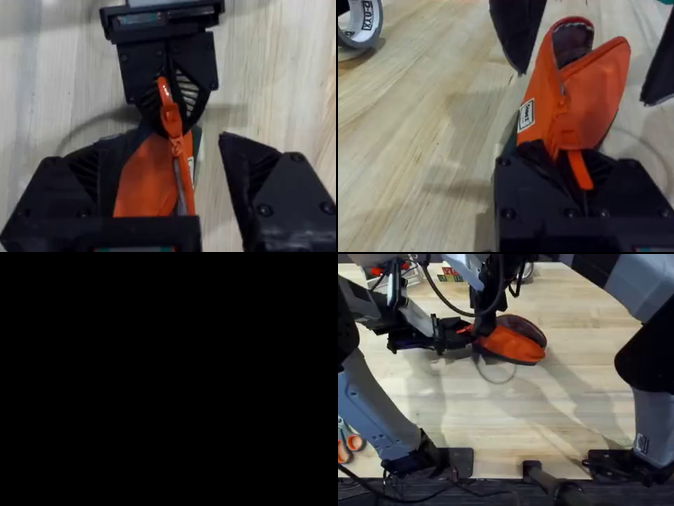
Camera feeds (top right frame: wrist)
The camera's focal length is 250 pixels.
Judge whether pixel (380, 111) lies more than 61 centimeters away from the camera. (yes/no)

No

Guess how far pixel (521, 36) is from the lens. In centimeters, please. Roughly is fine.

15 centimeters, roughly.

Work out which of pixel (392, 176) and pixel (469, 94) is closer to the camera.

Pretty sure it's pixel (392, 176).

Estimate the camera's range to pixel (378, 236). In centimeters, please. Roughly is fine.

Somewhere near 19 centimeters.

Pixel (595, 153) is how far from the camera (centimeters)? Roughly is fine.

Depth: 17 centimeters.

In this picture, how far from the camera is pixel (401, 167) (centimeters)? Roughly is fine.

Close to 23 centimeters.

